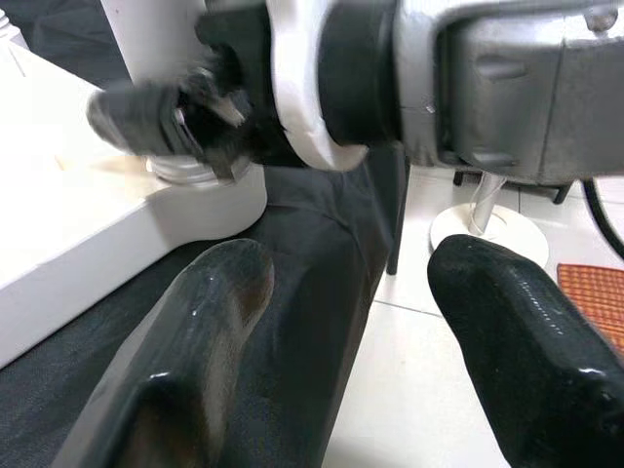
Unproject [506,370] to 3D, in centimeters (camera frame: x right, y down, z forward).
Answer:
(3.2, 2.3, 6.6)

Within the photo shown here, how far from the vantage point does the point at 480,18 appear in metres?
0.088

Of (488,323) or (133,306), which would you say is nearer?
(488,323)

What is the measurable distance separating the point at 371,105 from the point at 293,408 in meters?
0.115

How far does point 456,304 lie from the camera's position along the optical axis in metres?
0.087

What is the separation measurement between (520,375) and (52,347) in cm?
17.3

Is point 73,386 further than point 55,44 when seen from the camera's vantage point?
No

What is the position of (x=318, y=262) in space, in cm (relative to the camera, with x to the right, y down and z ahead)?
(0.1, 1.4, 19.0)

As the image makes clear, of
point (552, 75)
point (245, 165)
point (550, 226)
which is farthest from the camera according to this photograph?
point (550, 226)

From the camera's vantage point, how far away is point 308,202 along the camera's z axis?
0.219m

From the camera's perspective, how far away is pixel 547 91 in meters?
0.086

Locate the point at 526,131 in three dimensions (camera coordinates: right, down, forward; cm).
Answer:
(4.9, -2.4, 9.3)

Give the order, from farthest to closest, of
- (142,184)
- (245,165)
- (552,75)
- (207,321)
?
(142,184) > (245,165) > (552,75) > (207,321)

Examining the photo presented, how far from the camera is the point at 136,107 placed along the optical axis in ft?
0.401

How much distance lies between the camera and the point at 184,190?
0.577 ft

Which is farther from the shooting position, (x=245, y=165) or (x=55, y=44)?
(x=55, y=44)

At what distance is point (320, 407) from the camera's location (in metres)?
0.166

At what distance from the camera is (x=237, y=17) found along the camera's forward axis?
0.110 m

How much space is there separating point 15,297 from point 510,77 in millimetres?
176

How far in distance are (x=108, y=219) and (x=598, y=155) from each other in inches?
6.66

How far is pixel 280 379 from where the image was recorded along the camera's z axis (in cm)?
15.3

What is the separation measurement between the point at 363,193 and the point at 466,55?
0.150m

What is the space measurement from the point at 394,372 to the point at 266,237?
653mm
